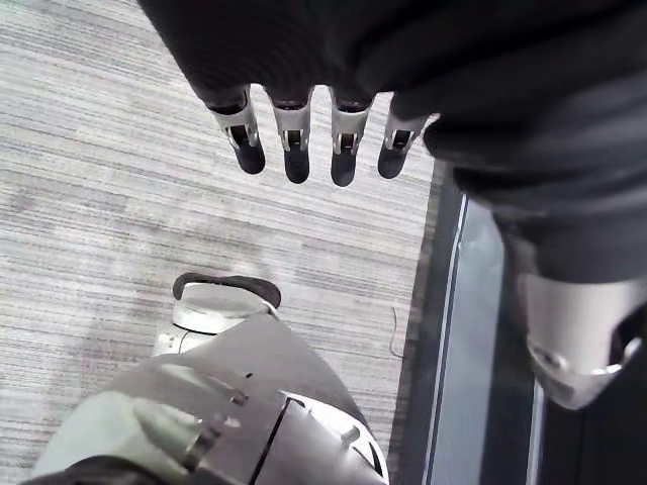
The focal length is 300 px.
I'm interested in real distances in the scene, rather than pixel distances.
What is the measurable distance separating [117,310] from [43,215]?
196 millimetres

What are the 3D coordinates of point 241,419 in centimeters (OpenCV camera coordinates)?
(-3.7, 6.7, 12.4)

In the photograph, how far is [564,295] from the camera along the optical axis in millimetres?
75

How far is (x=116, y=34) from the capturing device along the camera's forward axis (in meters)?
0.552

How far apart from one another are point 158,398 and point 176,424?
0.62 inches

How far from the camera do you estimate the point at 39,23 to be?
523mm

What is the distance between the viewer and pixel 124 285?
0.528 metres

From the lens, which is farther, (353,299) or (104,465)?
(353,299)

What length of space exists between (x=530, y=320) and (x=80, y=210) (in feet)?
2.147

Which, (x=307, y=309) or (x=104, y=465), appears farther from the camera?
(x=307, y=309)

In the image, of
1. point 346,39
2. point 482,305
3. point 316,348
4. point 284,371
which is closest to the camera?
point 346,39

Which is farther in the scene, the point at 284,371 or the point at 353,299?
the point at 353,299

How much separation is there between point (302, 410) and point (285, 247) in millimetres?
473

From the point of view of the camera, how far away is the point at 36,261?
1.642ft

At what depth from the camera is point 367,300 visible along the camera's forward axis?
2.066ft

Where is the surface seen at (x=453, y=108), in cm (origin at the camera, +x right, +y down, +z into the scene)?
(2.5, -2.9, 6.3)

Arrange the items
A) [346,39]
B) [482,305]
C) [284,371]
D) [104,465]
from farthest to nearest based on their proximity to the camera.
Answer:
[482,305], [284,371], [104,465], [346,39]

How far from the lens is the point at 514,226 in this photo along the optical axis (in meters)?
0.072

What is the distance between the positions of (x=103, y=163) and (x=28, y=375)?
364mm

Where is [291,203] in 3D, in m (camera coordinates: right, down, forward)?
(-0.081, -0.096, 0.607)

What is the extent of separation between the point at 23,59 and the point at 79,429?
70.9cm

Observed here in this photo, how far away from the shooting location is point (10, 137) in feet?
1.651

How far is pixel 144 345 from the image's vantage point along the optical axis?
0.528 metres
